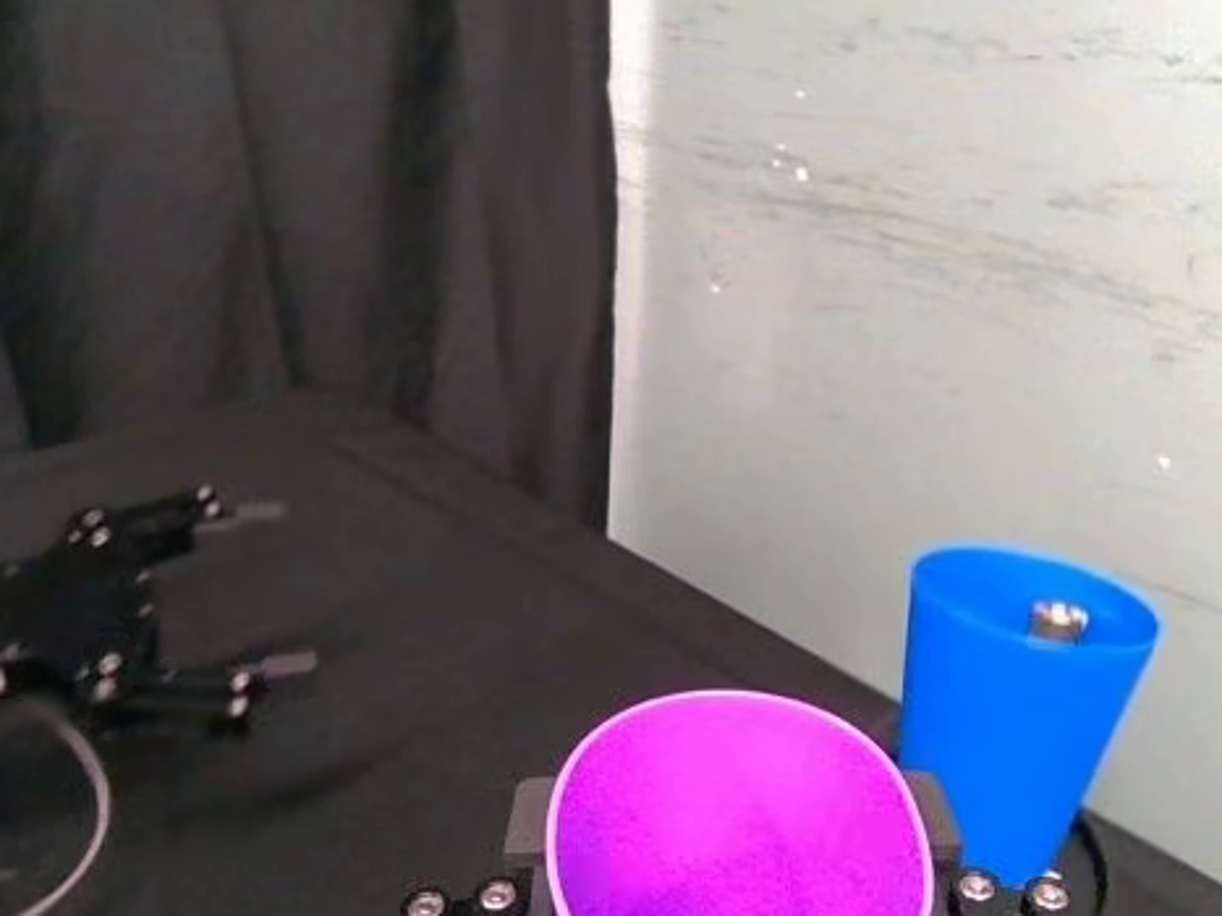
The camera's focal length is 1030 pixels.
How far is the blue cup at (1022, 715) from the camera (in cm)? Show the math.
Real size: about 5.5 cm
Edges: (902, 659), (1106, 755)
Size in pixels = sqrt((1106 - 902)^2 + (755 - 659)^2) = 225 px
Distance = focal length * real size / size in pixels = 1030 * 5.5 / 225 = 25.2 cm
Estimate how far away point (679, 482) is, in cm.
103.3
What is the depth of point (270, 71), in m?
0.753
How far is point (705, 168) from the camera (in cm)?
88.6
